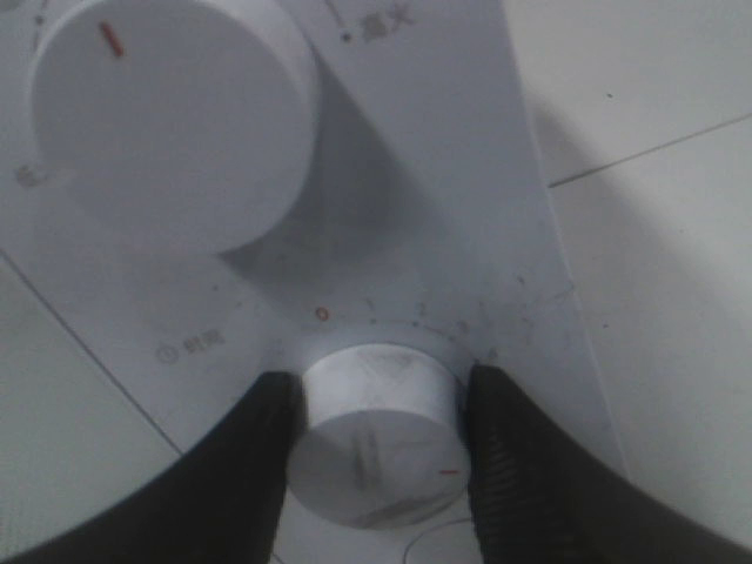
[INFO] lateral correction for the round button located at (173, 106): Left.
[INFO] the round button located at (173, 106) up/down offset (gripper frame): 64 mm up.
